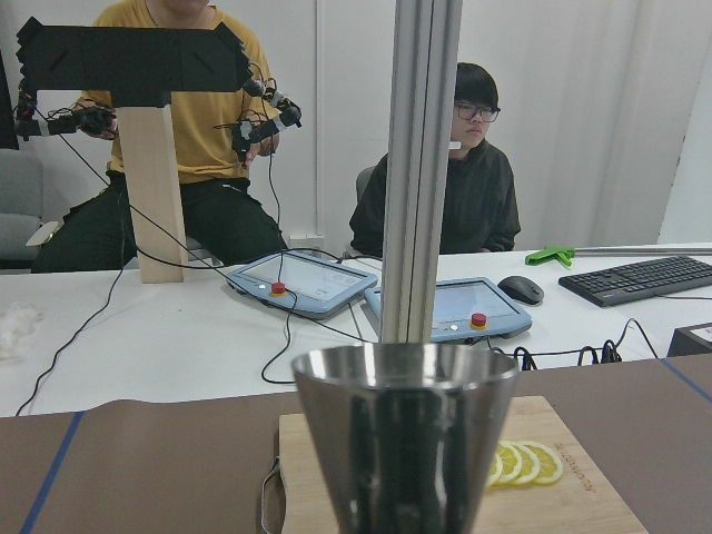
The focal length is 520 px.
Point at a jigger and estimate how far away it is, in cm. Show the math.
Pixel: (396, 447)
Opposite edges: (313, 438), (497, 438)
Size in the image = 497 - 313 = 184 px
Real size ≈ 9.3 cm
Depth = focal length · real size / size in the image = 520 · 9.3 / 184 = 26.3 cm
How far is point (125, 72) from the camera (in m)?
1.026
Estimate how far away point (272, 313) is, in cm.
109.1
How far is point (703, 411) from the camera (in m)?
0.657
